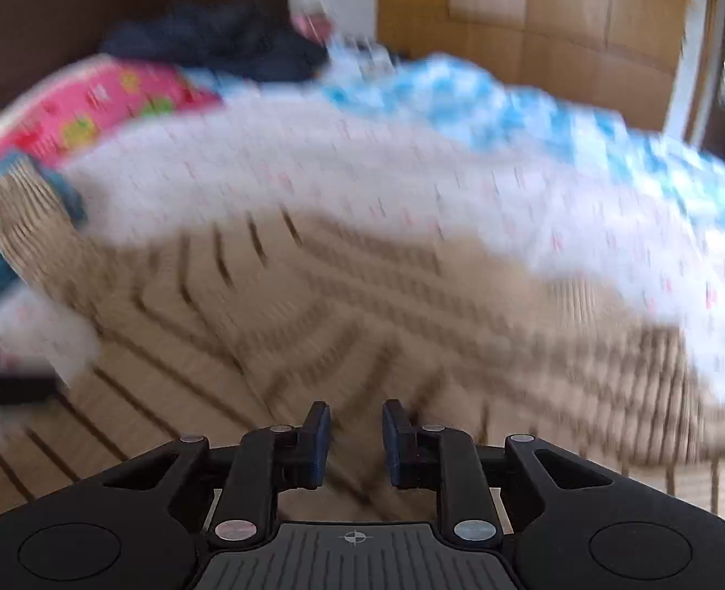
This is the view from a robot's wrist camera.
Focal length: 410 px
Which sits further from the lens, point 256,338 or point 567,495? Point 256,338 is further.
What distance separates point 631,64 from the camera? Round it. Approximately 145cm.
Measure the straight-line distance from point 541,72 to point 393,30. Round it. It comes to 85cm.
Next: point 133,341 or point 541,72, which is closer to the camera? Point 133,341, it seems.
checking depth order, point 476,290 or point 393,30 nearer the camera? Point 476,290 is closest.
